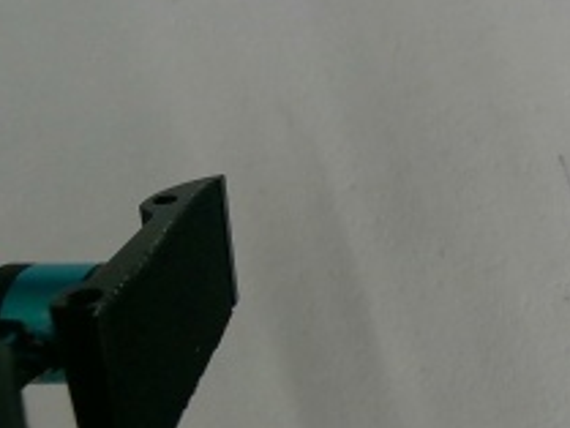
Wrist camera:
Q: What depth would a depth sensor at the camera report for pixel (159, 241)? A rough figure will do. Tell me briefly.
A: That's 3 inches.
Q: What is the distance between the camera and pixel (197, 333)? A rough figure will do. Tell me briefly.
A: Depth: 4 inches.
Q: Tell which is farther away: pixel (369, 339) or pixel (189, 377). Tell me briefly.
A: Pixel (369, 339) lies farther out.
